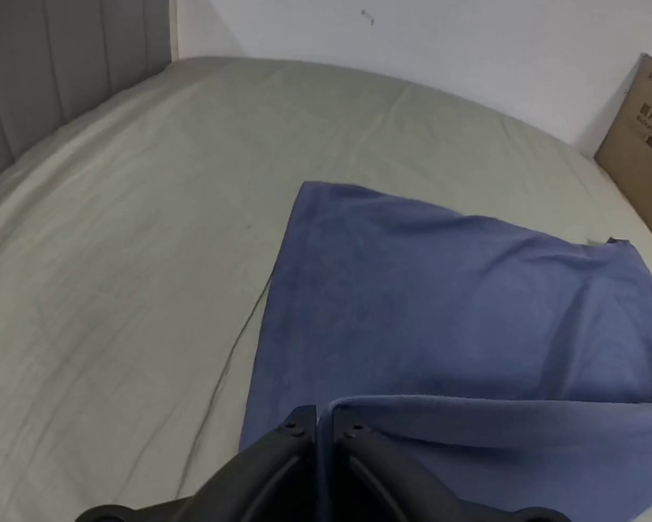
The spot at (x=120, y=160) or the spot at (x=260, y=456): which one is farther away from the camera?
spot at (x=120, y=160)
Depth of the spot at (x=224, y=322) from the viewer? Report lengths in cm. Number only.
19.7
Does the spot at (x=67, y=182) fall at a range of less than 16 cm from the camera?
Nope.
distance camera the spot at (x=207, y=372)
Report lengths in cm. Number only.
17.1
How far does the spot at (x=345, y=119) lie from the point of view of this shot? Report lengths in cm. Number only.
46.5
